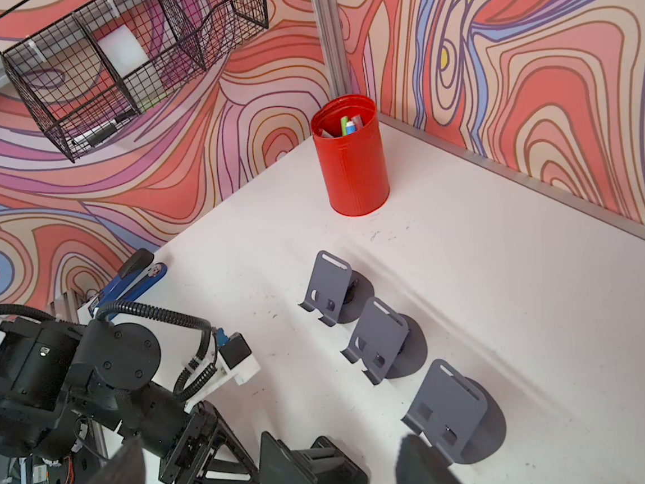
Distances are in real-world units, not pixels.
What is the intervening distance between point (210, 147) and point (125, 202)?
20.3cm

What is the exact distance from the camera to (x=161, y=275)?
68.9 centimetres

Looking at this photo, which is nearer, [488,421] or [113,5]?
[488,421]

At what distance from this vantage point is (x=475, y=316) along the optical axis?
51.1cm

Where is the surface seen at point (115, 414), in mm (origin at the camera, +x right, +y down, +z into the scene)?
(-199, 154, 339)

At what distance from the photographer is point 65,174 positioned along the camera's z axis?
0.630m

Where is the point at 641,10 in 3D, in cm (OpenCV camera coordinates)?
(32.7, -22.4, 43.9)

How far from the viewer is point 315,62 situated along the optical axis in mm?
839

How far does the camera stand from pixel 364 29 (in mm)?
766

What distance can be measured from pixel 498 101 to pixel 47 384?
686 millimetres

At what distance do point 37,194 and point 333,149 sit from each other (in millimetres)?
528

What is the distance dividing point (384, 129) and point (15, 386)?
719 millimetres

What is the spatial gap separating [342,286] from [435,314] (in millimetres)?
128

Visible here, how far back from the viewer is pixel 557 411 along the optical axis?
1.402ft

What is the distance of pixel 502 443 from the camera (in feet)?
1.372

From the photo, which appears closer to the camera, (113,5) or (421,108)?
(113,5)

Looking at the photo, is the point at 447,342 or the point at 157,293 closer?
the point at 447,342

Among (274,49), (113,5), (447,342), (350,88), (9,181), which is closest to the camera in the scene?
(447,342)

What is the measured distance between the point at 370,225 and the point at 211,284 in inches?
11.48

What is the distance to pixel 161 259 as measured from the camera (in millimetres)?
725

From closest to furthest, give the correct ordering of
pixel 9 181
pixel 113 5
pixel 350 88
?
1. pixel 113 5
2. pixel 9 181
3. pixel 350 88

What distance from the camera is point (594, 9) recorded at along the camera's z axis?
46.7 centimetres

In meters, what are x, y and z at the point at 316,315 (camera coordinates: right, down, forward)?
(-0.013, 0.101, 0.563)
